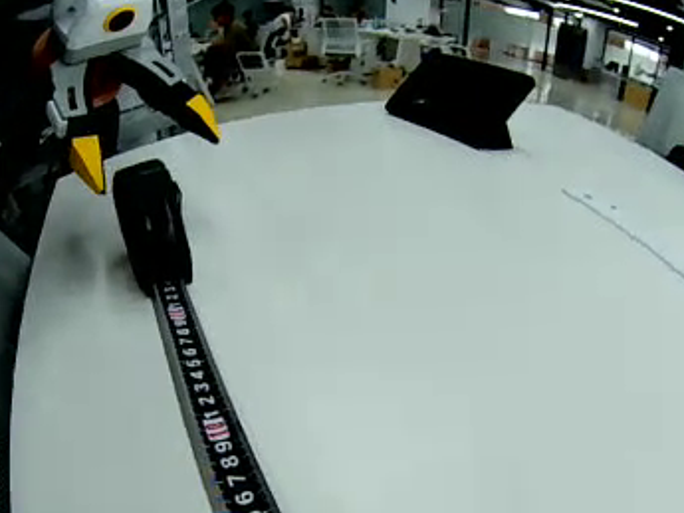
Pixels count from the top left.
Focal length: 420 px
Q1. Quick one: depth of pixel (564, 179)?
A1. Approx. 498 mm

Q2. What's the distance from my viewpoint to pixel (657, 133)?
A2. Approx. 844 mm

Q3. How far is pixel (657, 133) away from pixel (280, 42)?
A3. Approx. 3844 mm

